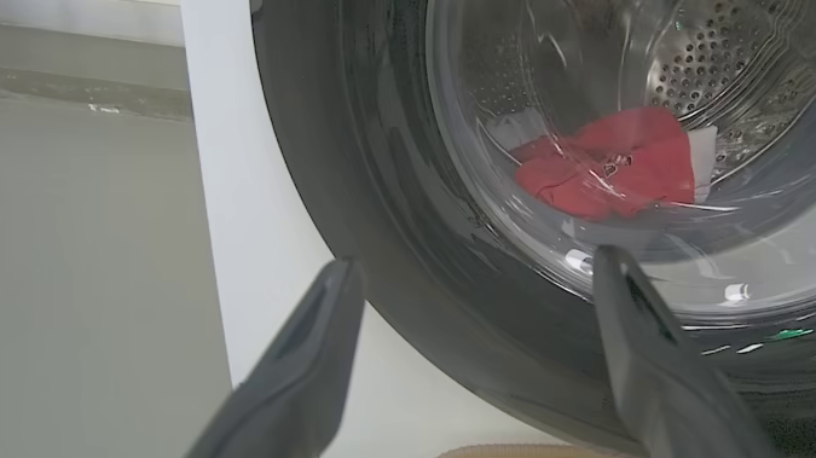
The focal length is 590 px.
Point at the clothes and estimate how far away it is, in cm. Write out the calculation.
Pixel: (617, 164)
Endpoints: (595, 121), (615, 213)
Size in pixels = √((615 − 595)² + (213 − 121)²) = 94 px
Real size ≈ 6.7 cm
Depth = focal length × real size ÷ size in pixels = 590 × 6.7 ÷ 94 = 42.1 cm
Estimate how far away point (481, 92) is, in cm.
37.8
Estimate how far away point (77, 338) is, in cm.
61.4
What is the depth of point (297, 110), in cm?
31.5
